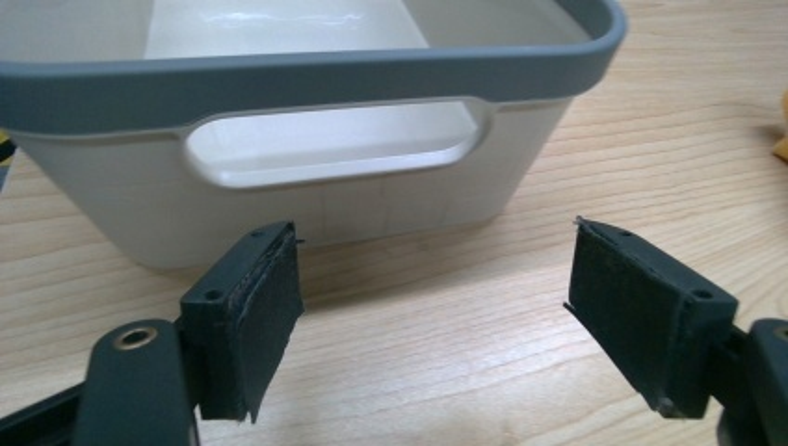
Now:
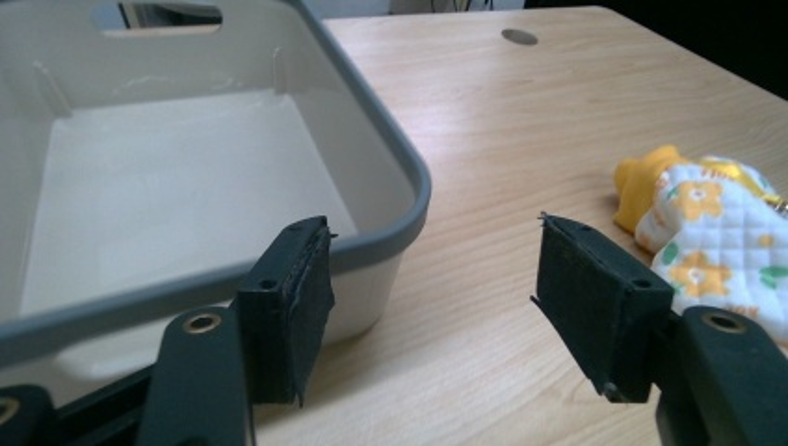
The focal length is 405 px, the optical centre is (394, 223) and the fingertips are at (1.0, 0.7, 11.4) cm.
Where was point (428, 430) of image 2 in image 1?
[555, 334]
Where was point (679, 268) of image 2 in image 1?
out of view
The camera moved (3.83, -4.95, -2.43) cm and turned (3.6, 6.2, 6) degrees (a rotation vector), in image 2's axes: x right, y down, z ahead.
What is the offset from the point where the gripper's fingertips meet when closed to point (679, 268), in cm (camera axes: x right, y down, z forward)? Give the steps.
In image 1: out of view, so can't triangulate
Depth by eye ≈ 22.9 cm
Right of the camera ≈ 16.3 cm
Down from the camera ≈ 2.6 cm
From the fingertips = (right, down, depth) − fingertips = (16.3, 2.6, 22.9) − (1.0, 0.7, 11.4) = (15.3, 1.9, 11.5) cm
If I closed now, would that point be between the fingertips? no
